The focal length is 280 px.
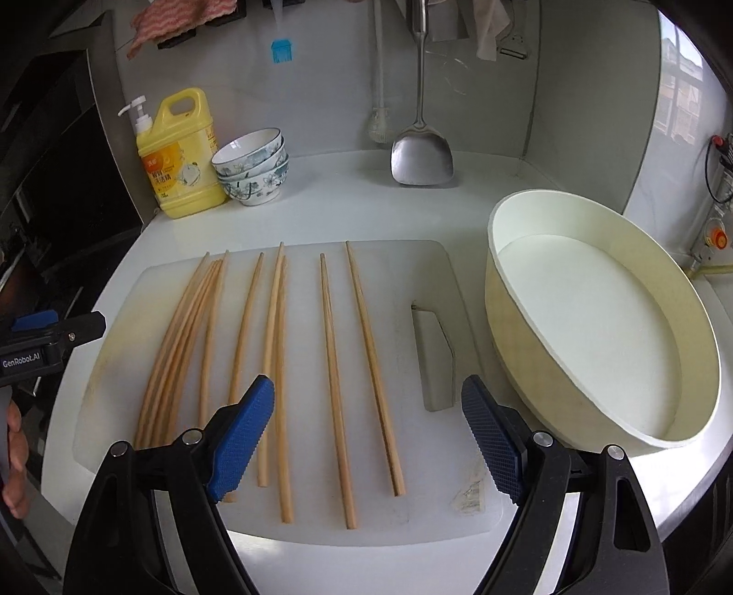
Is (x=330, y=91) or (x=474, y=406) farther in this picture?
(x=330, y=91)

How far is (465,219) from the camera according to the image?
340 millimetres

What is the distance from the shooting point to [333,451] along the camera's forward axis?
162 mm

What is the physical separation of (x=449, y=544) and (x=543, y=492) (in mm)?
121

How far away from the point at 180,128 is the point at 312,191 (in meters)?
0.245

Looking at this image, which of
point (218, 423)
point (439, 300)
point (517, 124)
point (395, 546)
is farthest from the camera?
point (517, 124)

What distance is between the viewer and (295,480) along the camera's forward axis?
5.86 inches

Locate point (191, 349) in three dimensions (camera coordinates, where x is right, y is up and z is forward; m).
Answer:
(-0.154, -0.033, 0.210)

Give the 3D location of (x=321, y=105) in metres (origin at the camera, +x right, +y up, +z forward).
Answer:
(-0.075, 0.332, 0.361)

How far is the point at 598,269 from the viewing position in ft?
0.792

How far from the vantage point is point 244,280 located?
26.2cm

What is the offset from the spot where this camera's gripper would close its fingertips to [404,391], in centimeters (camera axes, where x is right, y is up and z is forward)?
(2.4, -1.8, 5.9)

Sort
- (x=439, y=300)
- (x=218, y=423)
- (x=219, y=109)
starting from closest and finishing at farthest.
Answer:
(x=218, y=423) < (x=439, y=300) < (x=219, y=109)

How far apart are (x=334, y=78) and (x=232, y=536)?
551 mm

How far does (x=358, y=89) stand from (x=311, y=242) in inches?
10.95

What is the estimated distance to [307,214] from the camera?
1.179ft

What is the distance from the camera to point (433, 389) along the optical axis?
189mm

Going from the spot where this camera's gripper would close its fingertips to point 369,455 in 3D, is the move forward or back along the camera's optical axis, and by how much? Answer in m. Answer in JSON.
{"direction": "forward", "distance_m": 0.031}

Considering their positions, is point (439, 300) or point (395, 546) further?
point (439, 300)

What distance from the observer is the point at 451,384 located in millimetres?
190

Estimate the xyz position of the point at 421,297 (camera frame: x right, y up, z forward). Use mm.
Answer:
(46, 12, 242)

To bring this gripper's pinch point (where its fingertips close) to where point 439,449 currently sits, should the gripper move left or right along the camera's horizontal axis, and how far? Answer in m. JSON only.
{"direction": "right", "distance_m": 0.044}

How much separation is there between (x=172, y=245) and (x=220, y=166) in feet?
0.469

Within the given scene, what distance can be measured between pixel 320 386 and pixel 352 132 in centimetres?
41.1

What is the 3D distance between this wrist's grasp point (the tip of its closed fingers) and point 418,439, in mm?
66

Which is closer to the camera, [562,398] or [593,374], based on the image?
[562,398]

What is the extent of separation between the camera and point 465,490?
0.468ft
